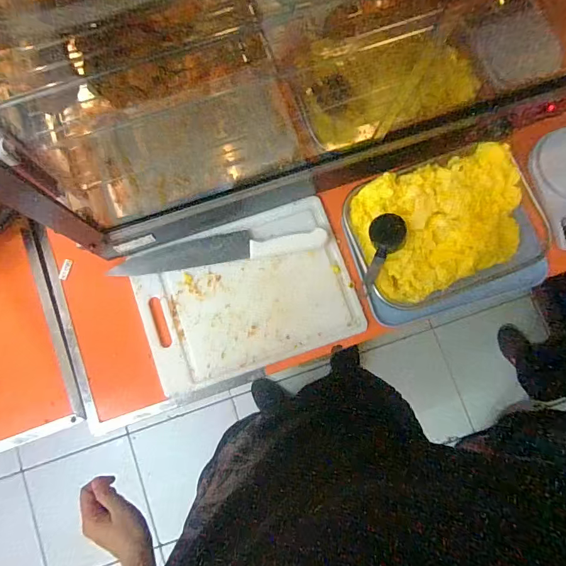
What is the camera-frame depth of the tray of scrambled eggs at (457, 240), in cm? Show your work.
Opposite edges: (351, 252), (529, 197)
Physical size across the line of sight ≈ 30.2 cm
Apparent size = √((529 − 351)² + (252 − 197)²) = 186 px
Focal length ≈ 400 px
Depth = focal length × physical size ÷ apparent size = 400 × 30.2 ÷ 186 = 64.9 cm
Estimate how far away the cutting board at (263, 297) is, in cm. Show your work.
Opposite edges: (144, 330), (344, 263)
Physical size across the line of sight ≈ 34.9 cm
Apparent size = √((344 − 144)² + (330 − 263)²) = 211 px
Depth = focal length × physical size ÷ apparent size = 400 × 34.9 ÷ 211 = 66.2 cm
